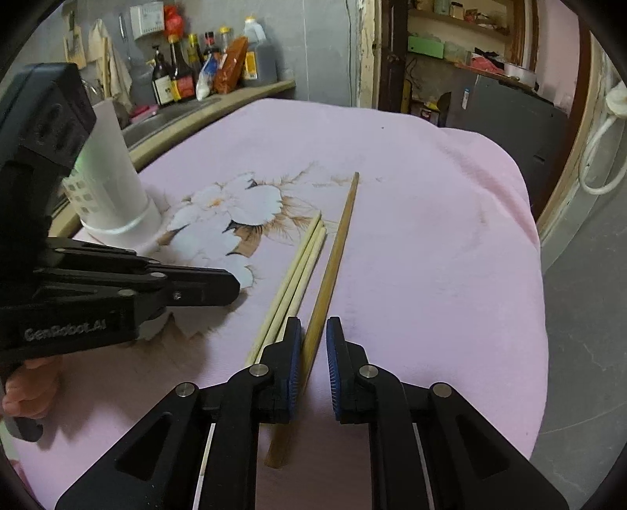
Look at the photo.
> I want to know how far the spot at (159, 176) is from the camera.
Around 9.9 in.
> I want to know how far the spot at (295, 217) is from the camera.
Around 7.2 in.
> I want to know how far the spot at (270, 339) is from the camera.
Around 4.9 in.
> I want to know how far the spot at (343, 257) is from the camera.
Around 6.1 in.
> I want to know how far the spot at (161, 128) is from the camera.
Around 16.1 in.
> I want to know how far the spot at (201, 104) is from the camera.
Around 20.2 in.
